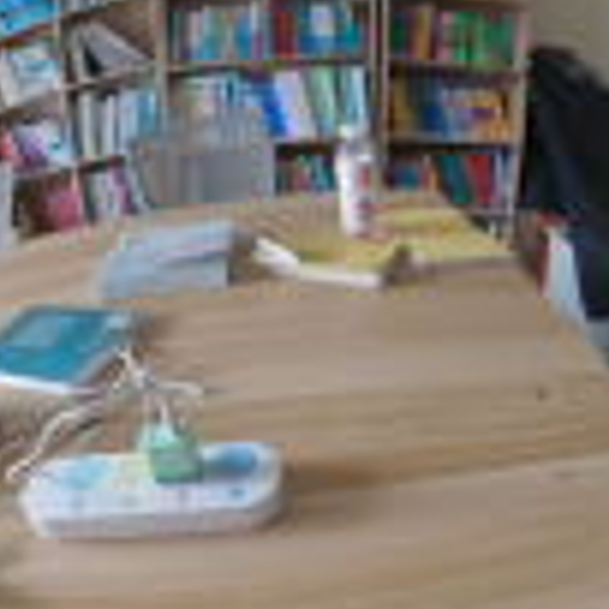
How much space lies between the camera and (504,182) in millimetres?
2171

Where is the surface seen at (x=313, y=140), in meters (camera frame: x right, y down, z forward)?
(0.025, -0.664, 2.018)

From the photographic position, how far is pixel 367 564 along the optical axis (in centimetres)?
34.3

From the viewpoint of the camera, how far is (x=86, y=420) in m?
0.516

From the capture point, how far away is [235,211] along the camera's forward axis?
111.8 cm

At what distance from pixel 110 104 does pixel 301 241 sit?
1.467 metres

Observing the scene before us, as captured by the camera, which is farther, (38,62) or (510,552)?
(38,62)

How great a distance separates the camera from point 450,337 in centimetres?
61.8

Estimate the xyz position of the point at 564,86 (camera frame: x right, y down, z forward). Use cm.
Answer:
(105.0, -101.3, 189.9)

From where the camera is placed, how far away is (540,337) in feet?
2.021

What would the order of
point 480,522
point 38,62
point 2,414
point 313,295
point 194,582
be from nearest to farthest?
point 194,582 < point 480,522 < point 2,414 < point 313,295 < point 38,62

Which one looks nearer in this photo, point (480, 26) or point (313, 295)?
point (313, 295)

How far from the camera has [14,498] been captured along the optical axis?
420 millimetres

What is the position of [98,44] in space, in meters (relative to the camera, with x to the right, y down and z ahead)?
(-0.815, -1.095, 1.763)

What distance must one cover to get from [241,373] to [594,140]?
75.40 inches

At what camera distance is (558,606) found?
0.291 m

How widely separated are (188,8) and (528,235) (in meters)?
1.770

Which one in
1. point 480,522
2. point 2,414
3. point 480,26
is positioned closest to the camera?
point 480,522

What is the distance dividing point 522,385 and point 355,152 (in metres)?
0.463

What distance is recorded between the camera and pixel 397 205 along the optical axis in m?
1.060

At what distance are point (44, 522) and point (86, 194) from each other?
1.920 metres

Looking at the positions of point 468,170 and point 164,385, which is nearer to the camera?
point 164,385

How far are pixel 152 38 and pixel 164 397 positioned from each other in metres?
1.819
